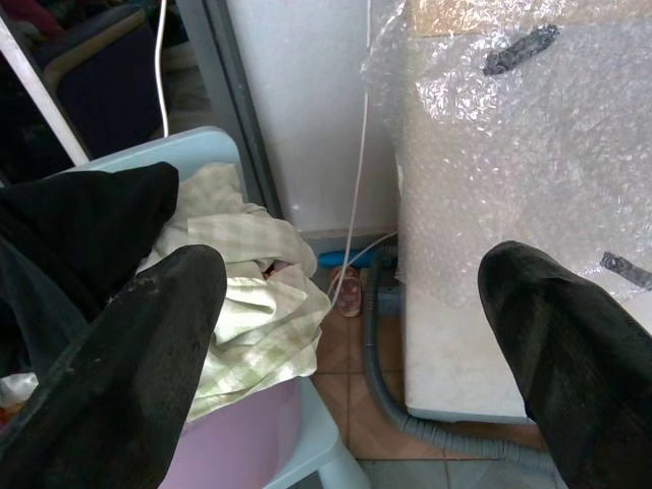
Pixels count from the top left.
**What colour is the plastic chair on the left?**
The plastic chair is light blue.

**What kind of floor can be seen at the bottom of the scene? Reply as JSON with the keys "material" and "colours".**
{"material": "tile", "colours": ["reddish-brown", "grey"]}

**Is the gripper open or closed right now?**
It's open

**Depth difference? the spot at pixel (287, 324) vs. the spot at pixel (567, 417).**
approximately 27.0 centimetres

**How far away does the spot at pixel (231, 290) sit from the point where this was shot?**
approximately 33.3 centimetres

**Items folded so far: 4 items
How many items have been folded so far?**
4 items

